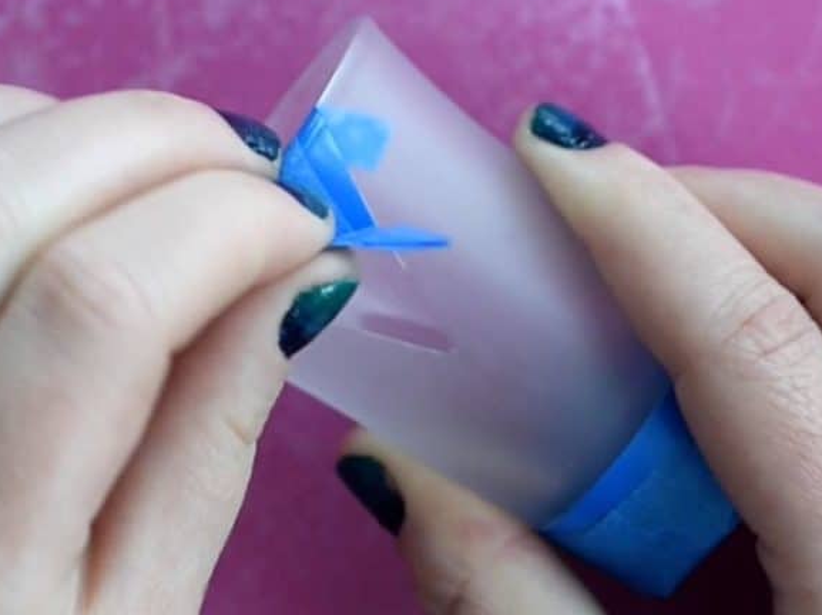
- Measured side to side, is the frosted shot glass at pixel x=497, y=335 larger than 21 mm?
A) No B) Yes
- B)
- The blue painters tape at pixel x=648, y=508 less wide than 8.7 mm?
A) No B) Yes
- A)
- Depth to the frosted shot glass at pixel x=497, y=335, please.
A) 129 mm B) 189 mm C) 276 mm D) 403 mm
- C)
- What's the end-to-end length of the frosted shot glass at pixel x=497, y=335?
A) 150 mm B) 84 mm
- B)
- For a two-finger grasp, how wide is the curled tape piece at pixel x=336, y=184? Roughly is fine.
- 12 mm
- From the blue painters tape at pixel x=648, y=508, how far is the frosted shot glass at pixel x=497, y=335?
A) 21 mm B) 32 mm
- B)
